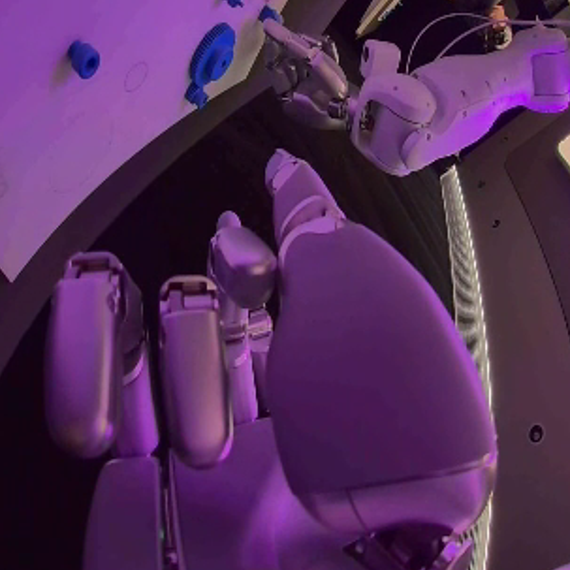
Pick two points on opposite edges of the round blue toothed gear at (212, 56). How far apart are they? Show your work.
Real span ≈ 5.9 cm
Endpoints: (195, 84), (231, 29)
Span in the image = √((231 - 195)² + (84 - 29)²) = 66 px
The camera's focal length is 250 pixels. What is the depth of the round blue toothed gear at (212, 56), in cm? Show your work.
Distance from the camera = focal length × real span / span in the image = 250 × 5.9 / 66 = 22.3 cm
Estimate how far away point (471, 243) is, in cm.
176.1
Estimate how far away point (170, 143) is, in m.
0.31
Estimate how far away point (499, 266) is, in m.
1.45
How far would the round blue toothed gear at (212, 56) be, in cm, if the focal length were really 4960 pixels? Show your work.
Distance from the camera = focal length × real span / span in the image = 4960 × 5.9 / 66 = 443.4 cm
